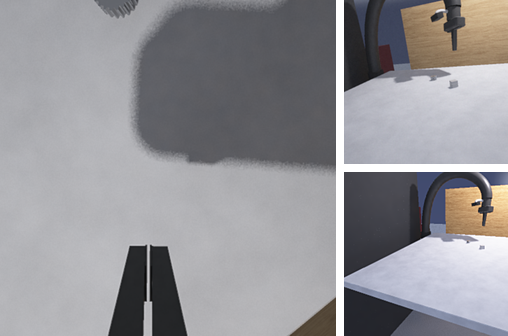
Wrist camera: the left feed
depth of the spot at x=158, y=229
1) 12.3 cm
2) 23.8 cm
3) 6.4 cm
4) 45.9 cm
2

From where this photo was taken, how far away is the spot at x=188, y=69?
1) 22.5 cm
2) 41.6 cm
1

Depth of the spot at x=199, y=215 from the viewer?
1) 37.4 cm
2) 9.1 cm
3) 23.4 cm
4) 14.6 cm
3

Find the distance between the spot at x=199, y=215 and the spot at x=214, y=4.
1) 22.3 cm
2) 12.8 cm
2

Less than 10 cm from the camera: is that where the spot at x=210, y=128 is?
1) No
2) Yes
1

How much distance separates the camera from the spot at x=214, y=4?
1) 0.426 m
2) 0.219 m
2

